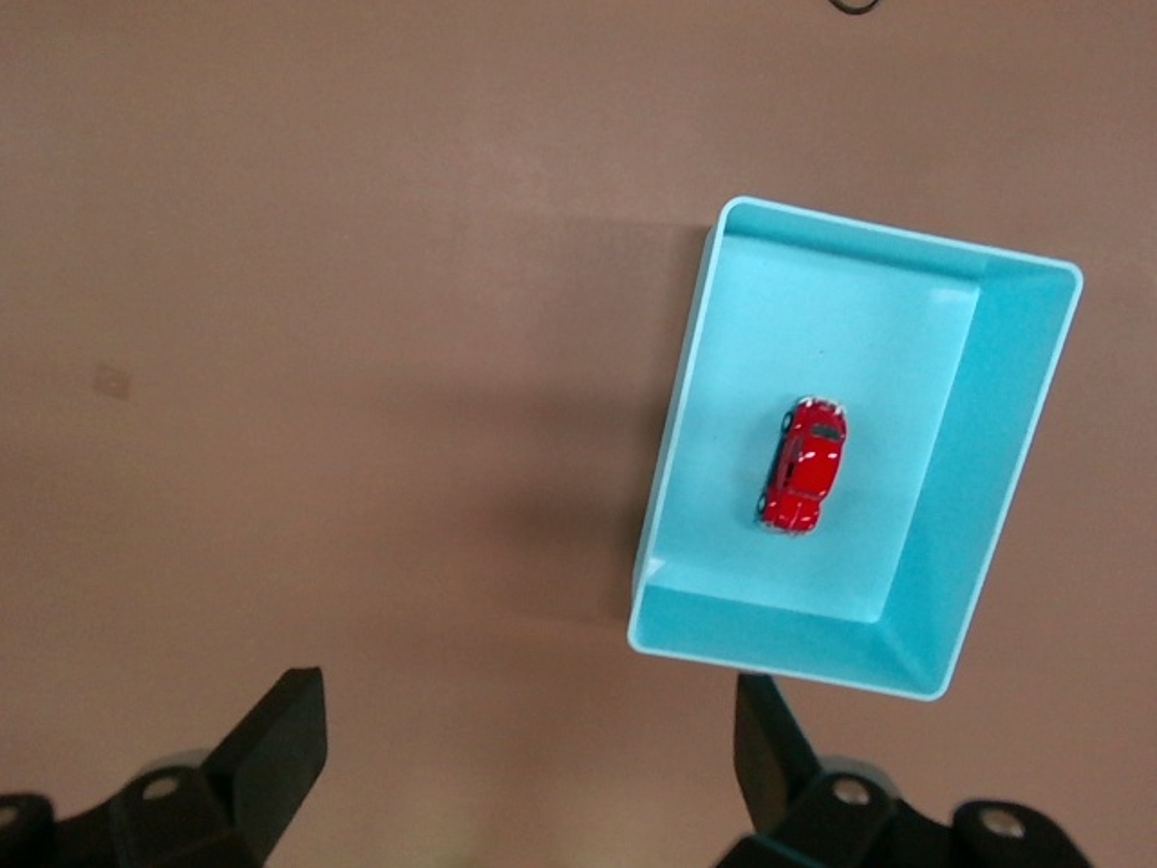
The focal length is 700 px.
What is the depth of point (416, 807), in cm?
64.8
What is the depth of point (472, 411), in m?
0.571
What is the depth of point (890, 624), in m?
0.583
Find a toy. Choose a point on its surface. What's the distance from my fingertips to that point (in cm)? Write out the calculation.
Where the fingertips would meet: pixel (536, 691), depth ~ 16.4 cm
Toy: pixel (805, 463), depth ~ 53.3 cm
Ahead = object depth - fingertip depth = 53.3 - 16.4 = 36.9 cm
Right of the fingertips ~ 18.0 cm
Down from the fingertips ~ -3.9 cm
Total distance = sqrt(ahead**2 + right**2 + down**2) = sqrt(36.9**2 + 18.0**2 + (-3.9)**2) = 41.2 cm
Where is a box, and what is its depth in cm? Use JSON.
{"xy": [1016, 454], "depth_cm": 47.0}
